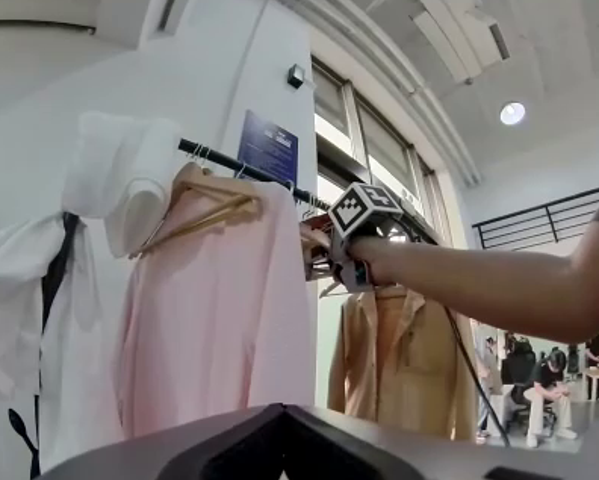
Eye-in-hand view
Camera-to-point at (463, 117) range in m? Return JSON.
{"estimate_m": 3.89}

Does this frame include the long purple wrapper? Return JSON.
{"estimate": false}

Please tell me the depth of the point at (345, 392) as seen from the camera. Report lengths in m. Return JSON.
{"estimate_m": 0.76}

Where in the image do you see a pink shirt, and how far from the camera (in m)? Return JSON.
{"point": [207, 317], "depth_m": 0.26}

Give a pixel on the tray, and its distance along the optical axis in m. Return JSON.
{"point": null, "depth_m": null}

